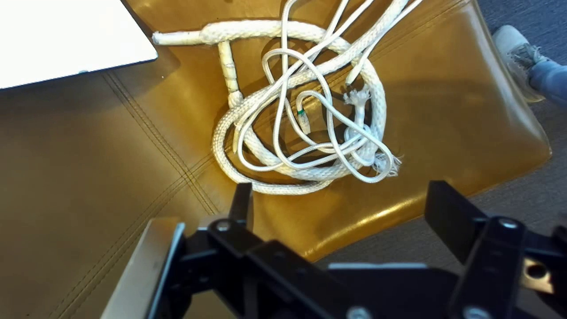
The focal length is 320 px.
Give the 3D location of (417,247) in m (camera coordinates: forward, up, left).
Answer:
(1.384, -0.370, -0.570)

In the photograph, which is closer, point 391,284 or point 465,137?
point 391,284

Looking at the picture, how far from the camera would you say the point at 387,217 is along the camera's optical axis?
451mm

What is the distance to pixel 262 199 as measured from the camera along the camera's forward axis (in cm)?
45.4

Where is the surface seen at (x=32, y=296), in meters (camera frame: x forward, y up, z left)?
(0.240, -0.101, 0.185)

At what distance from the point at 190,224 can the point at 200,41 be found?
0.721 feet

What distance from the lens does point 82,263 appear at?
0.28 metres

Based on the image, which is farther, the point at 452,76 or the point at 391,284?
the point at 452,76

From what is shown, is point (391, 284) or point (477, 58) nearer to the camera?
point (391, 284)

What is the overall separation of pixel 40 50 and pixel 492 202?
143.9cm

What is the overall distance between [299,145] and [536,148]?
297 millimetres

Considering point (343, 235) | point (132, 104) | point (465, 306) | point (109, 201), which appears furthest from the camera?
point (343, 235)

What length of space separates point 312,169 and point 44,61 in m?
0.29

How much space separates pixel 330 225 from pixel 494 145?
9.23 inches

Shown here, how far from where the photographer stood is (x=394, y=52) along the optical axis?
382mm

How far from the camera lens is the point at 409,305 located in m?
0.08

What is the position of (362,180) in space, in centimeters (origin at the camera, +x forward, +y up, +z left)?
(40.5, -2.5, -9.8)

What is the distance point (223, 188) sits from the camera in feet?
1.45

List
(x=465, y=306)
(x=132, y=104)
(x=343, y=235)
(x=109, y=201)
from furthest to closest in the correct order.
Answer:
1. (x=343, y=235)
2. (x=132, y=104)
3. (x=109, y=201)
4. (x=465, y=306)

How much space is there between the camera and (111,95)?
1.197 ft

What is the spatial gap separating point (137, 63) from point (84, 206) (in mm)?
150

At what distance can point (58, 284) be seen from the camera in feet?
0.85

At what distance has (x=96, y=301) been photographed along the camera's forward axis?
0.911ft
